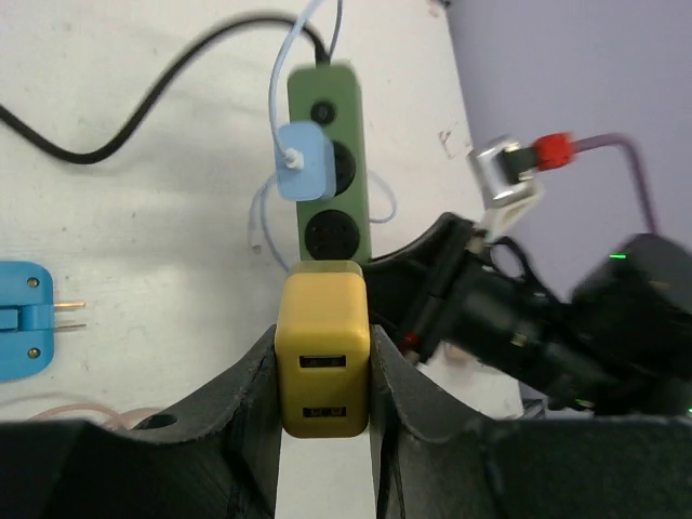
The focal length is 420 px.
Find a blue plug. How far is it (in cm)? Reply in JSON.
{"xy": [27, 307], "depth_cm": 23.3}
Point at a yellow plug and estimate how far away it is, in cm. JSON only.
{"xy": [322, 329], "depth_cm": 11.2}
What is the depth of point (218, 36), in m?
0.374
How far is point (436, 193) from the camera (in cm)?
60.0
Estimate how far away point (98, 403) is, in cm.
26.1
